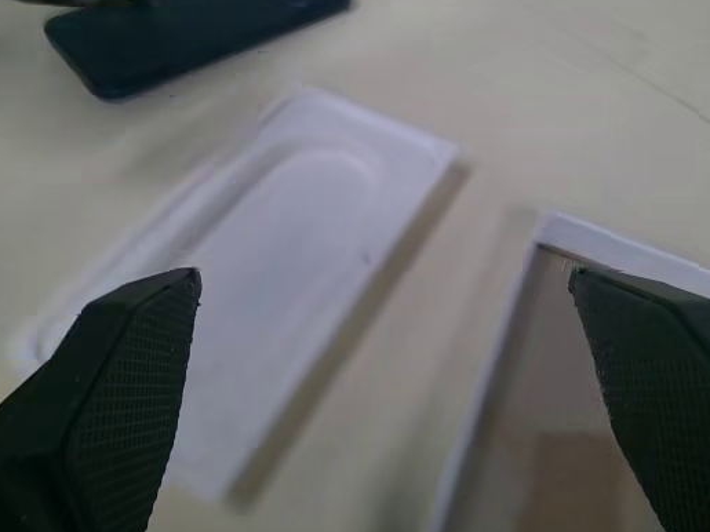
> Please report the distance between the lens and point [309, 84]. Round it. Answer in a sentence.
The range from the camera to point [309, 84] is 10 inches.
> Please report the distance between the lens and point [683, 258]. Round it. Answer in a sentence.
The range from the camera to point [683, 258] is 8 inches.
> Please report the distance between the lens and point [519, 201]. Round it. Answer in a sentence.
The range from the camera to point [519, 201] is 9 inches.
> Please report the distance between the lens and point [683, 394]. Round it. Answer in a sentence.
The range from the camera to point [683, 394] is 3 inches.
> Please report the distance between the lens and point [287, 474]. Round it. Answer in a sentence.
The range from the camera to point [287, 474] is 6 inches.
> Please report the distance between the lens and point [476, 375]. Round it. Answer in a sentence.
The range from the camera to point [476, 375] is 7 inches.
